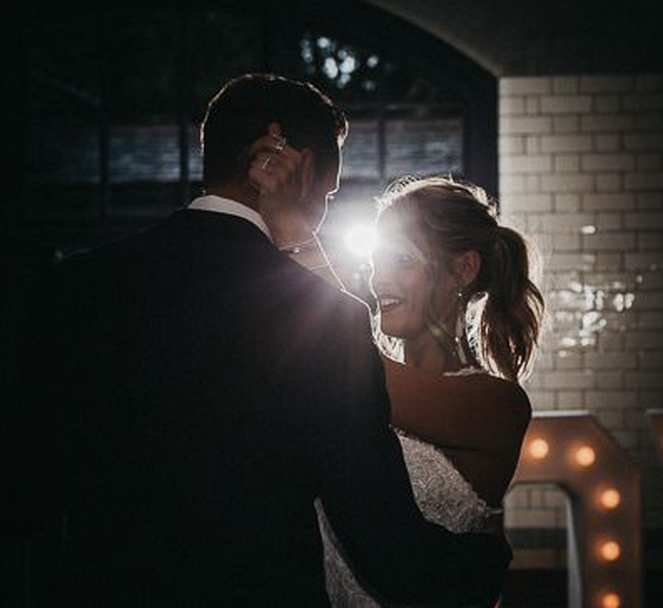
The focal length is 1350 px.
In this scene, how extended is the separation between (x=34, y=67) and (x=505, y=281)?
5.13m

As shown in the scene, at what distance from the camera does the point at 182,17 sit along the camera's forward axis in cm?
731

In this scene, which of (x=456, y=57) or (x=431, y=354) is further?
(x=456, y=57)

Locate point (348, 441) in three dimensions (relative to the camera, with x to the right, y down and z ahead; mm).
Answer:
(21, 174, 1717)

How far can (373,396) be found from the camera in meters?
1.73

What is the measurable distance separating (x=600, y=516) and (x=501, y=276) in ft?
9.97

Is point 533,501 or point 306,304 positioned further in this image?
point 533,501

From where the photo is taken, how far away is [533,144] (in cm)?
680

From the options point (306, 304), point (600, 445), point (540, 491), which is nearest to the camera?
point (306, 304)

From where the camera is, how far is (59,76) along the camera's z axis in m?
7.35

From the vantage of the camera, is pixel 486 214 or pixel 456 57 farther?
pixel 456 57

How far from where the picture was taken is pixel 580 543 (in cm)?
562

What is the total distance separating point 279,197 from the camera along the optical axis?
189 cm

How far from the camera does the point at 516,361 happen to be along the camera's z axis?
2.84 m

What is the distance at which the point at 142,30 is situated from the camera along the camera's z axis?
733 centimetres

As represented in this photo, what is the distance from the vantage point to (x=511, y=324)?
2.83m

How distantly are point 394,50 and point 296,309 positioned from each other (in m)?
5.61

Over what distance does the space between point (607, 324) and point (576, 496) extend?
1388 mm

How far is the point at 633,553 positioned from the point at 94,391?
166 inches

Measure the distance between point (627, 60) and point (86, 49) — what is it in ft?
9.46

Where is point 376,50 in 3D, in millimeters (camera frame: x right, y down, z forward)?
(241, -1351, 7211)

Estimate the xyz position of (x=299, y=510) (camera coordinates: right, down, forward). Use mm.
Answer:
(-41, 265, 1744)

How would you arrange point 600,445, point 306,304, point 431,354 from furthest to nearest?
point 600,445 → point 431,354 → point 306,304
